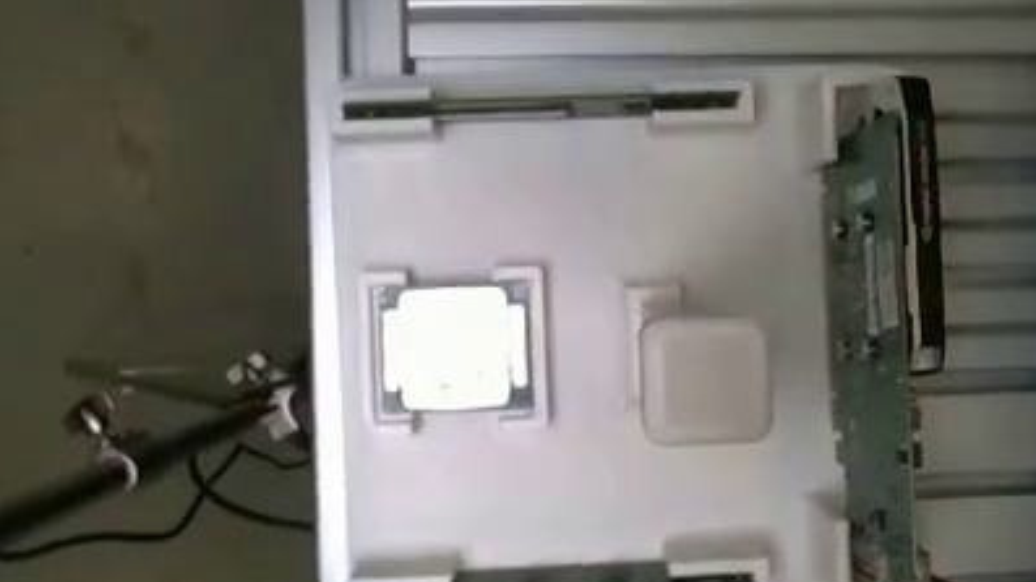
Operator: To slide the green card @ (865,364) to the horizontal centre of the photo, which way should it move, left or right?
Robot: left
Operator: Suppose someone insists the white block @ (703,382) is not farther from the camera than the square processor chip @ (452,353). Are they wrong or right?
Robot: right
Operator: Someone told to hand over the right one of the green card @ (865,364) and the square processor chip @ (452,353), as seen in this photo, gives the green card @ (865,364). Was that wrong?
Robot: no
